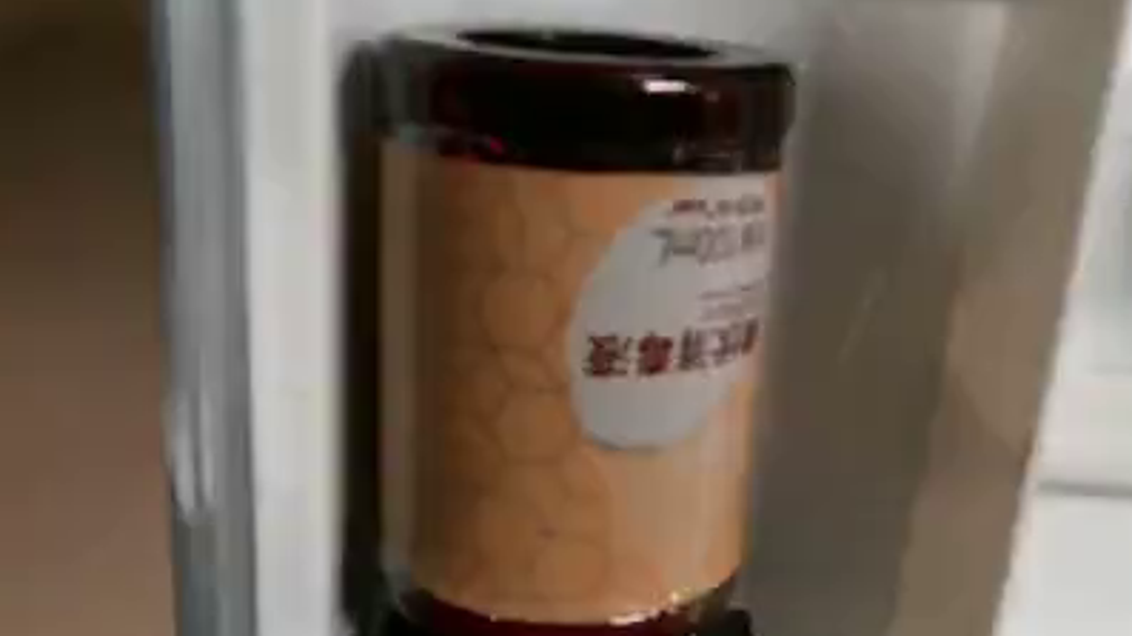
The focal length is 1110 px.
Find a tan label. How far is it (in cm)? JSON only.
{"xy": [566, 312], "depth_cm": 10.9}
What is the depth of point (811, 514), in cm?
16.3
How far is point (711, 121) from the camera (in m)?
0.11
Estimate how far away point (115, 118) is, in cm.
22.1
